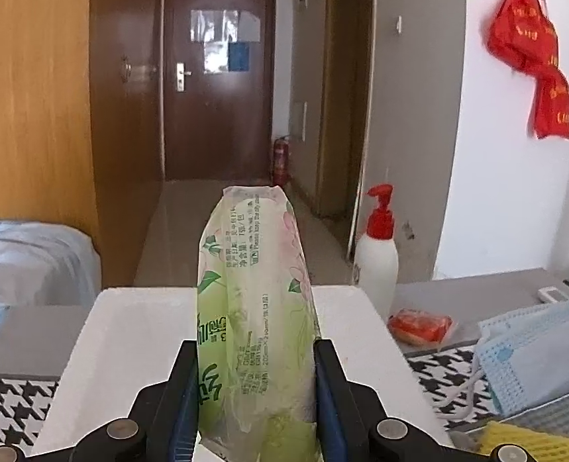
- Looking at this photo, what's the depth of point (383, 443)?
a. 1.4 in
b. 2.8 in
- b
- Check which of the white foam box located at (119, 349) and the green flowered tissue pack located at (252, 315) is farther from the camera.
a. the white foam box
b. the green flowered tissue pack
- a
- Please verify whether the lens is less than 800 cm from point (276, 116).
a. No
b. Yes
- b
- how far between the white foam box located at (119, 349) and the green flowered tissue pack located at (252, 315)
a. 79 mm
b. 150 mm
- b
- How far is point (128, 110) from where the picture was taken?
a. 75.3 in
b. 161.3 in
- a
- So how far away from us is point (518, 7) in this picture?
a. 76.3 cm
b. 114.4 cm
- b
